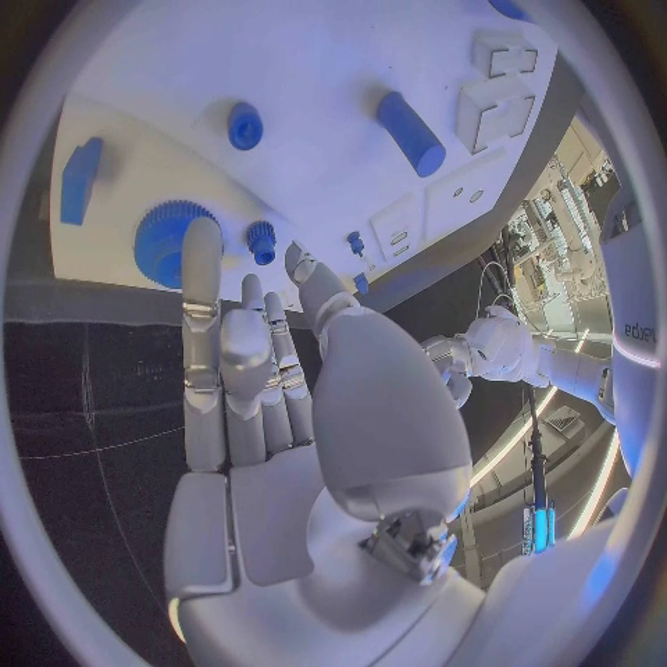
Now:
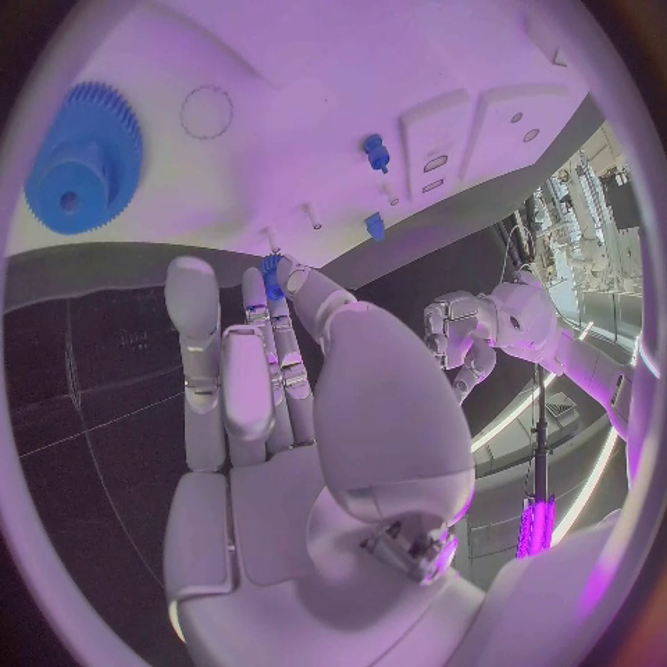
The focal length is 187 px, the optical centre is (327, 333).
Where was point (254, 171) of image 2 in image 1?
[281, 259]
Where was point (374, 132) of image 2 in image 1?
[354, 231]
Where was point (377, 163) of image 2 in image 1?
[356, 250]
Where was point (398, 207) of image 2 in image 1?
[376, 269]
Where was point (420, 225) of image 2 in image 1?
[400, 275]
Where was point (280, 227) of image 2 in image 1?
[292, 289]
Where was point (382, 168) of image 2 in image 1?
[359, 253]
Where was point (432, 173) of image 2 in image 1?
[398, 244]
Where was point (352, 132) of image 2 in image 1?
[339, 233]
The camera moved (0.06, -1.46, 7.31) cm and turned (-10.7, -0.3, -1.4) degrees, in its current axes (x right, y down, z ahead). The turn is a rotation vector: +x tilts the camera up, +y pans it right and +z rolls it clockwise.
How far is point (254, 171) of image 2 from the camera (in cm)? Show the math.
Match in image 1: (281, 259)
Lens distortion: too large to triangulate
Depth: about 9.2 cm
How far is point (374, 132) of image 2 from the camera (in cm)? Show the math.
Match in image 1: (354, 231)
Lens distortion: too large to triangulate
Depth: about 9.2 cm
